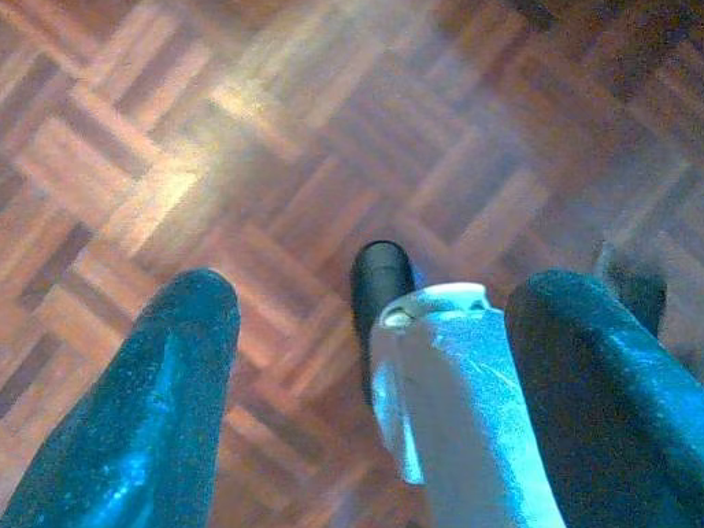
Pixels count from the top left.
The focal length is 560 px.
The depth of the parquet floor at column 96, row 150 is 62 cm.
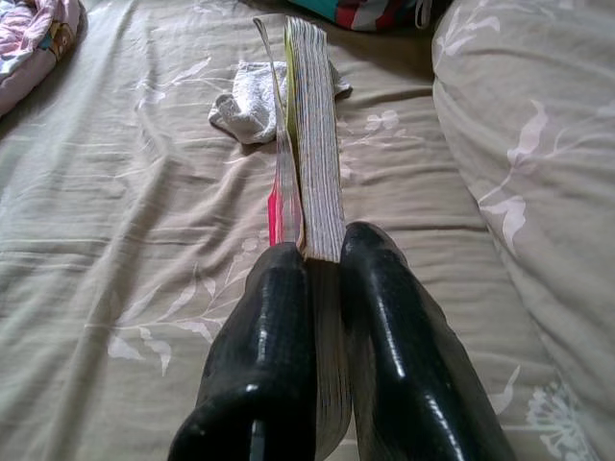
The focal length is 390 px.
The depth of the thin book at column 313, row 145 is 11 cm.
